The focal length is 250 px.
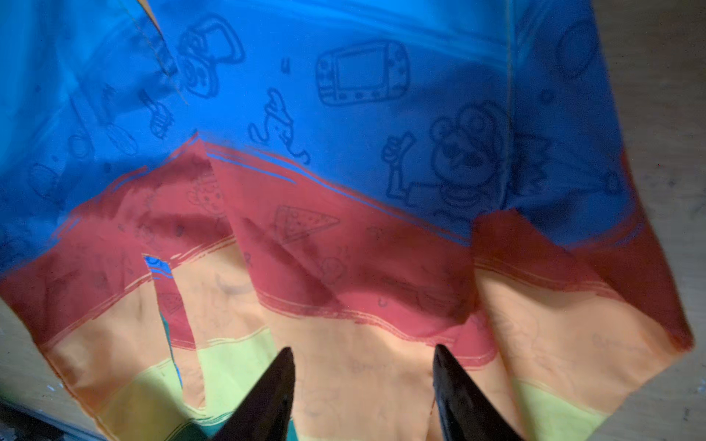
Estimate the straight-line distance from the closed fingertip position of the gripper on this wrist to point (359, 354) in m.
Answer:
0.028

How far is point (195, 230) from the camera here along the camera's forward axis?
0.464 feet

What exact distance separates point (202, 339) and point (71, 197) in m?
0.122

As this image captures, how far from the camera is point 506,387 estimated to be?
0.382 ft

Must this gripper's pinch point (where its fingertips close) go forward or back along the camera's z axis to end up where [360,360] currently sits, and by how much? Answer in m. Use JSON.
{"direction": "forward", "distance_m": 0.026}

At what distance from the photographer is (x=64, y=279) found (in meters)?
0.188

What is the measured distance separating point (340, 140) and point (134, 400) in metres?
0.265

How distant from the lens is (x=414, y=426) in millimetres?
125

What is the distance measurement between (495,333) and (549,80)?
0.337ft

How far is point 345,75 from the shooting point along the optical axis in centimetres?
8.3

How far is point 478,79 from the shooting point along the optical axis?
78 mm

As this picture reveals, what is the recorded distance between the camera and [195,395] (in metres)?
0.195

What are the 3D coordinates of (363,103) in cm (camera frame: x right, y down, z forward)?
(0.3, -3.7, 8.5)

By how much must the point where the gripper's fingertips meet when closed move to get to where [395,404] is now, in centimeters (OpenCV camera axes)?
(2.0, 3.6, 2.9)

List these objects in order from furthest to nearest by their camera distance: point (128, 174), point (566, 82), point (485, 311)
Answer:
1. point (128, 174)
2. point (485, 311)
3. point (566, 82)

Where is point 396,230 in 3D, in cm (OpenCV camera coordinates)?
(1.7, 0.4, 10.0)

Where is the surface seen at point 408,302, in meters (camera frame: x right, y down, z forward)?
(0.023, 0.033, 0.106)

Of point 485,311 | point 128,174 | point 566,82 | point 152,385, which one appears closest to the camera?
point 566,82

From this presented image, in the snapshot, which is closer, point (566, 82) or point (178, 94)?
point (566, 82)

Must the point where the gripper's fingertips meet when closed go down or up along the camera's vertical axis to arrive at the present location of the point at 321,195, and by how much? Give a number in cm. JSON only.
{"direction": "up", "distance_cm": 6.0}

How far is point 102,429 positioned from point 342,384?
0.211 m

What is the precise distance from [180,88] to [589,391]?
0.235 metres

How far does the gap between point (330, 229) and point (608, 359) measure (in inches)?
5.40

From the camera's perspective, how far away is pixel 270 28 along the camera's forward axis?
0.267 feet

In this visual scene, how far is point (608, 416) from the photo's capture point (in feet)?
0.401

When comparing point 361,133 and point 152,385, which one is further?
point 152,385
